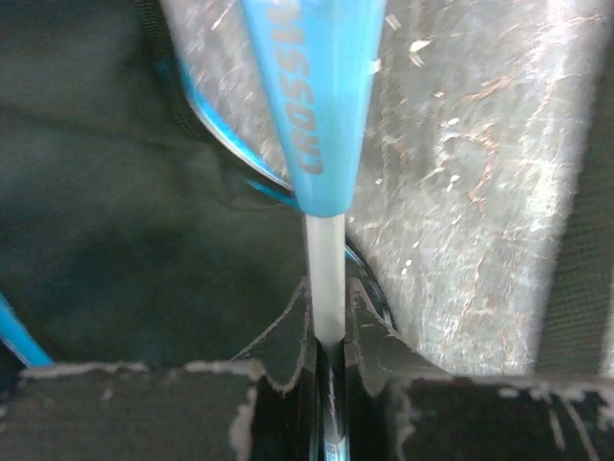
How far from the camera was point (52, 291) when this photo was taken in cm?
28.1

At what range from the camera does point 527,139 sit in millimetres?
204

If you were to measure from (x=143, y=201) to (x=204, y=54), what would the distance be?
101mm

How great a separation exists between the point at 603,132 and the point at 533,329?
0.406ft

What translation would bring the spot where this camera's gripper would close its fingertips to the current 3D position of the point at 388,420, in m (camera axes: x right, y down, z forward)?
(-0.003, -0.002, -0.113)

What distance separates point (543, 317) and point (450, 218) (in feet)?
0.281

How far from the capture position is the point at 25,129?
277 mm

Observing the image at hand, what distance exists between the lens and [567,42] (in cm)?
18.1

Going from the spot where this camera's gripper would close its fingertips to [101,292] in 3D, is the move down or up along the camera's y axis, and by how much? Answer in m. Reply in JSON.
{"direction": "down", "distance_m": 0.021}

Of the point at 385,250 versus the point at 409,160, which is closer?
the point at 409,160

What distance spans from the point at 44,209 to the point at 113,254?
0.052m

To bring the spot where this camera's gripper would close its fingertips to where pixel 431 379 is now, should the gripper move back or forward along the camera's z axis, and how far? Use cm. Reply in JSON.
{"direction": "back", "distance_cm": 11.7}

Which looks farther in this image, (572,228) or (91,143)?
(91,143)

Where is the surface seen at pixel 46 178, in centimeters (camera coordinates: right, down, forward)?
(-16.7, -3.4, 28.0)

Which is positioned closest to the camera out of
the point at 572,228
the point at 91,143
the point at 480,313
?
the point at 572,228

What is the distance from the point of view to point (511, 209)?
0.727 feet

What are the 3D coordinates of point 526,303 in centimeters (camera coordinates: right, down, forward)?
(13.3, 4.5, 24.1)

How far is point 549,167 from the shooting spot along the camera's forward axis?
206mm

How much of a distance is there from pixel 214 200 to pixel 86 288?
10.1 cm

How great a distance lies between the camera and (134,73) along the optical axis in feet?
0.860

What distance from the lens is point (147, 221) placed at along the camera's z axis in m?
0.280

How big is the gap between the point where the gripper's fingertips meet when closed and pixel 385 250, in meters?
0.117

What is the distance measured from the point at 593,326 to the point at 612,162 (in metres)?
0.100

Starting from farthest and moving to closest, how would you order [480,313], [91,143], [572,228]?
[91,143], [480,313], [572,228]

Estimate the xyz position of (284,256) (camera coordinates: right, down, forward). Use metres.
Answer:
(-0.014, 0.017, 0.273)

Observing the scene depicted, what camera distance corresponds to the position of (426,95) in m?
0.212
